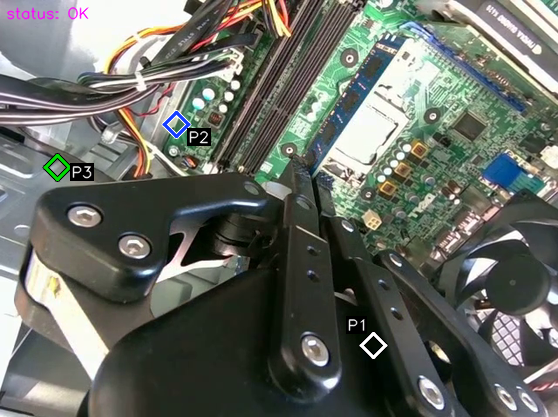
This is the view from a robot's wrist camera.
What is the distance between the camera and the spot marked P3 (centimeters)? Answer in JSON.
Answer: {"estimate_cm": 17.9}
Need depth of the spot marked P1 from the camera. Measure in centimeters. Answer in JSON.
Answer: {"estimate_cm": 7.7}
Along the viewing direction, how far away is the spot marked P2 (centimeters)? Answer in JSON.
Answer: {"estimate_cm": 24.5}
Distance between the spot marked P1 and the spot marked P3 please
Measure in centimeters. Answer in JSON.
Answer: {"estimate_cm": 17.8}
